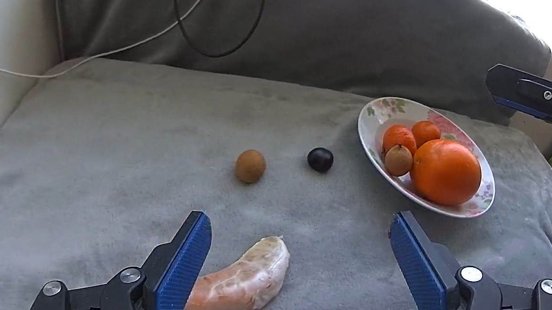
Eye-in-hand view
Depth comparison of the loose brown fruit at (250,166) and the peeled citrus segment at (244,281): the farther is the loose brown fruit.
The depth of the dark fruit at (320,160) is 0.267 m.
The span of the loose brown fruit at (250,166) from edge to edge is 0.025 m.
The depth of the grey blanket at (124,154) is 0.222 m.
